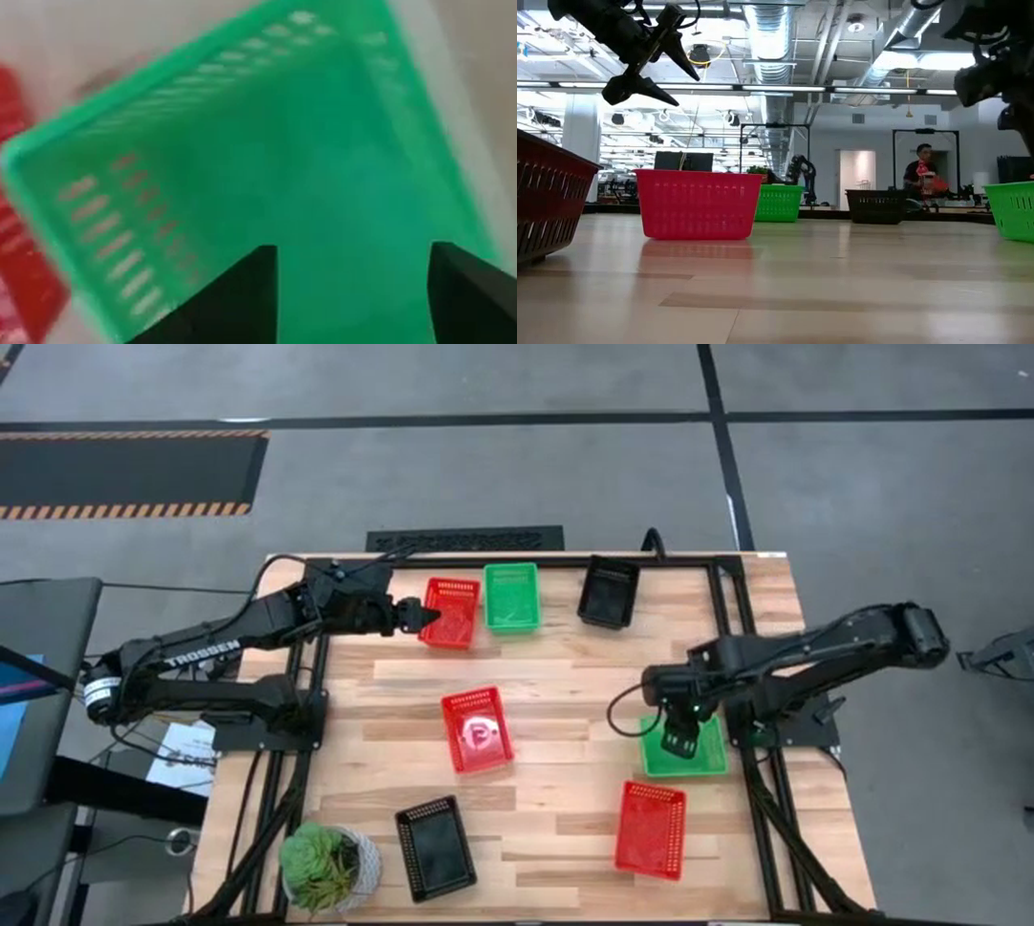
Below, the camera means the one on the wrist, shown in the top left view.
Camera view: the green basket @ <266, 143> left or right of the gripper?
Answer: Left, as far as I can tell.
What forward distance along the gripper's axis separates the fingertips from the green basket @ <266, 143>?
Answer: It's 8.6 centimetres.
